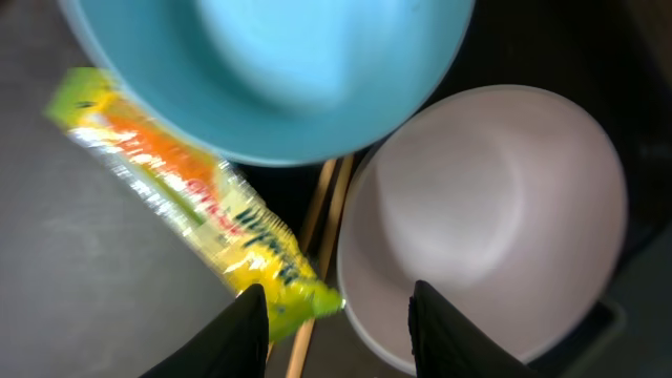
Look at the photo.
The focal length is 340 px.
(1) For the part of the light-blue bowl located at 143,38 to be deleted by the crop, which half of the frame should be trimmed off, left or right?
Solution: left
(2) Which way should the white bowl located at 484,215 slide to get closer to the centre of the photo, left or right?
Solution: left
